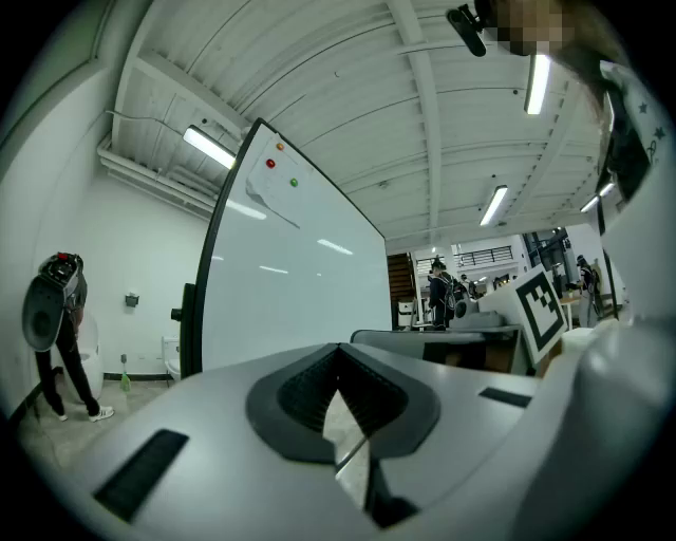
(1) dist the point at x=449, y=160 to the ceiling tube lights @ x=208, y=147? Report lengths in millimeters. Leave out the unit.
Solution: 2809
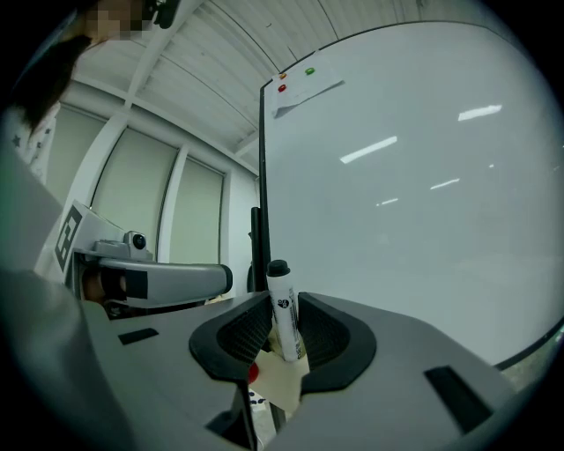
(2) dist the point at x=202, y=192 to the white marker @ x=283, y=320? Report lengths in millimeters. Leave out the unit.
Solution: 2130
